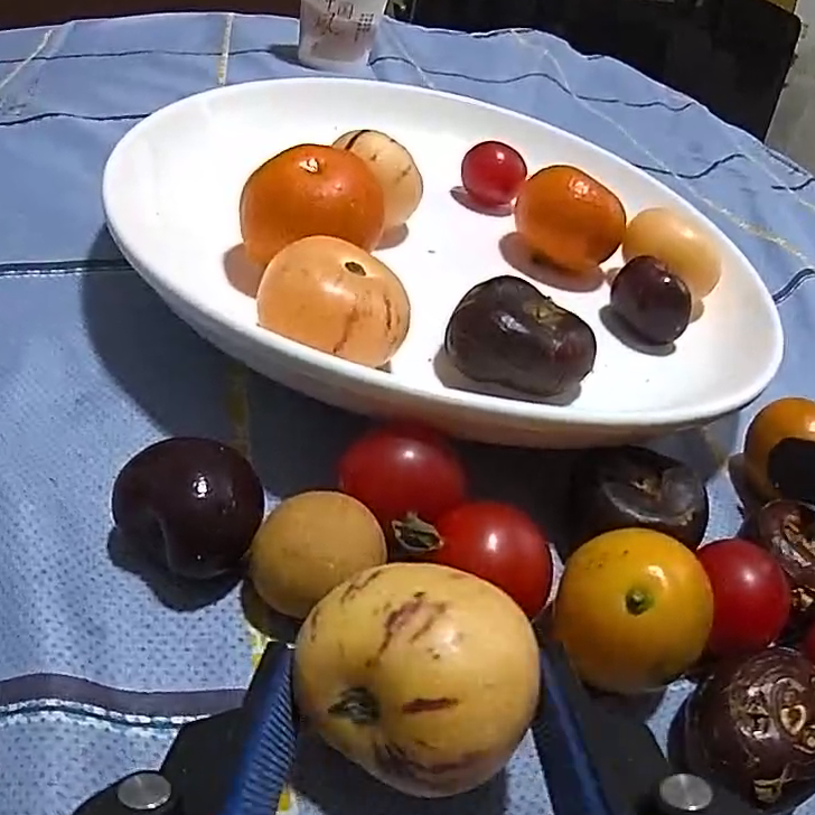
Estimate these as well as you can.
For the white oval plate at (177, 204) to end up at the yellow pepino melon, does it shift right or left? right
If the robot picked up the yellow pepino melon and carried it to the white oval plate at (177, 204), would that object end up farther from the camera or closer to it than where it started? farther
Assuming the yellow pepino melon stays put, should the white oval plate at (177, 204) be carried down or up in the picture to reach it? down
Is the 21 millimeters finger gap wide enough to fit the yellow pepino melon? nope
